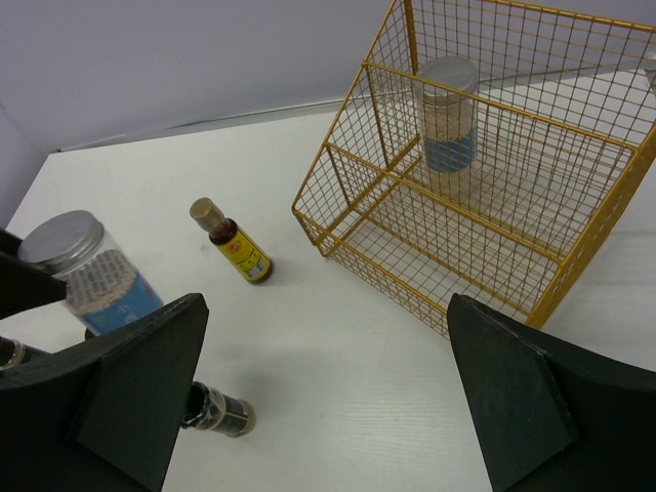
What's the sideways correction so the jaws line up with the silver-lidded jar at <72, 246>? Tell me briefly.
Answer: About 179 millimetres to the left, I think.
Along the direction of approach, how far does the silver-lidded jar at <72, 246> lie ahead of the tips? Tell me briefly.
Answer: Estimated 101 millimetres.
